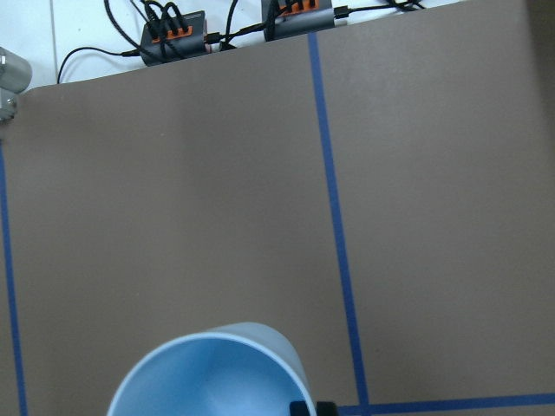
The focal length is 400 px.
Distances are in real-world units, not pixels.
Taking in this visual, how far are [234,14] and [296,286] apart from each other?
13.93 inches

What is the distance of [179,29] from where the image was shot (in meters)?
0.512

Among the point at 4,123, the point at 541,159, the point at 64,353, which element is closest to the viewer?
the point at 541,159

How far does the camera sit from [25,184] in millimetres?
484

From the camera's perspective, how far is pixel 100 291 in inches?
18.05

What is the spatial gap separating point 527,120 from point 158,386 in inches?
15.62

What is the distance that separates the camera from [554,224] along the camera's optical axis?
37.9 cm

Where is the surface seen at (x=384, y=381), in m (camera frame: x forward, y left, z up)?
(0.398, -0.106, -0.175)

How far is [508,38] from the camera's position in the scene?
0.396 metres

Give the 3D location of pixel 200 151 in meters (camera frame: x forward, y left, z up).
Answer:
(0.446, 0.086, 0.062)

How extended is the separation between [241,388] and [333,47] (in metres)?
0.346

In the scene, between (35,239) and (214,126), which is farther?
(35,239)

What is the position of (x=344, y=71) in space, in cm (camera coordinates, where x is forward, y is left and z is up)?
(42.3, -7.1, 14.3)

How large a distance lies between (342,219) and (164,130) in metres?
0.224

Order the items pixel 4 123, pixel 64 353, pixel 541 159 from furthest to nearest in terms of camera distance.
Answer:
pixel 4 123, pixel 64 353, pixel 541 159

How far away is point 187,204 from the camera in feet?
1.462

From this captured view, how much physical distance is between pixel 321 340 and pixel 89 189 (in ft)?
1.028

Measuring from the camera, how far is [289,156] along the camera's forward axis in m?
0.428

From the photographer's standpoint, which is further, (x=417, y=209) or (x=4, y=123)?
(x=4, y=123)

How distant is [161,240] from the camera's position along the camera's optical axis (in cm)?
44.9

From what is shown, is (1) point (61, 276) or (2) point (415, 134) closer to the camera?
(2) point (415, 134)

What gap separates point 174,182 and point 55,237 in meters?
0.162

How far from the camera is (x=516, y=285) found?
382mm
